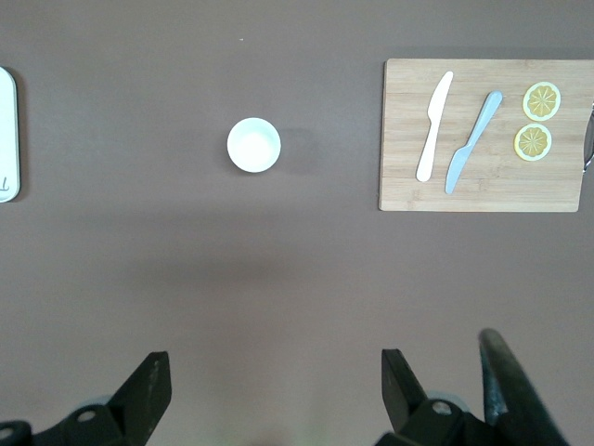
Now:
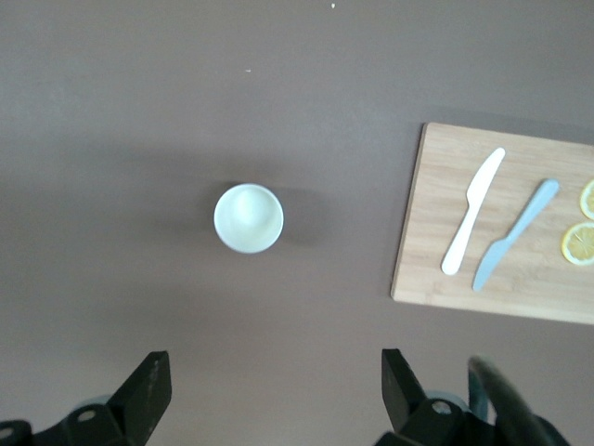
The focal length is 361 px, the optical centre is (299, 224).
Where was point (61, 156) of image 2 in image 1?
[105, 125]
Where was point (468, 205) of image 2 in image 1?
[430, 122]
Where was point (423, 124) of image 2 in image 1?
[384, 61]
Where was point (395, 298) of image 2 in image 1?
[383, 208]
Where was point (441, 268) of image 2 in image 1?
[416, 177]
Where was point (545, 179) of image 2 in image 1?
[490, 92]
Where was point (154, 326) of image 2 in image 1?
[190, 257]
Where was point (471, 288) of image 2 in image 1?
[444, 192]
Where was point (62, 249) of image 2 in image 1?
[112, 200]
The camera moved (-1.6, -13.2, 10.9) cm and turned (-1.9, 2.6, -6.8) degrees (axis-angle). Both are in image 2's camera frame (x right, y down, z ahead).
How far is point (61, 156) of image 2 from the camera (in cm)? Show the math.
In image 1: (105, 125)
Lens distortion: small
Without the rotation = (105, 125) rotated by (1.9, -2.6, 6.8) degrees = (96, 85)
Parallax in y = 85 - 156 = -71 px
Pixels from centre = 85 - 224 = -139 px
Depth = (focal length × move down - pixels from centre × move ahead) / parallax = (361 × (-13.2) - (-139) × 10.9) / (-71) = (-4765.2 - (-1515.1)) / (-71) = -3250.1 / (-71) = 45.8 cm
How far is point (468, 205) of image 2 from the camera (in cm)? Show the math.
In image 1: (430, 122)
Lens distortion: small
Without the rotation = (430, 122) rotated by (1.9, -2.6, 6.8) degrees = (425, 126)
Parallax in y = 126 - 205 = -79 px
Pixels from centre = 126 - 224 = -98 px
Depth = (focal length × move down - pixels from centre × move ahead) / parallax = (361 × (-13.2) - (-98) × 10.9) / (-79) = (-4765.2 - (-1068.2)) / (-79) = -3697 / (-79) = 46.8 cm
